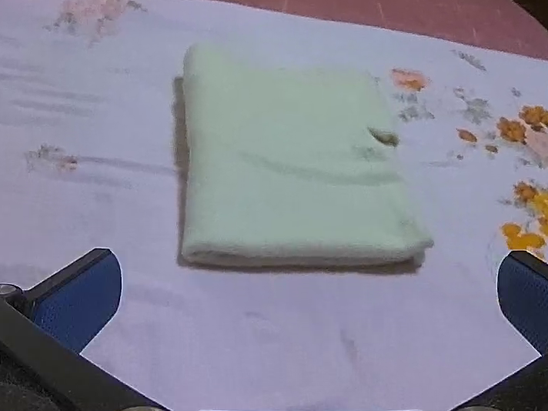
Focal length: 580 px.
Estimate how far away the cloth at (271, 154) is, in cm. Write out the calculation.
Actual span ≈ 17.8 cm
Edges: (189, 154), (394, 156)
Span in the image = sqrt((394 - 189)^2 + (156 - 154)^2) = 205 px
Depth = focal length * actual span / span in the image = 580 * 17.8 / 205 = 50.4 cm
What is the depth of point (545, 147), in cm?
59.3
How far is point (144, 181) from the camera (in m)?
0.445
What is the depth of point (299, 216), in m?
0.423
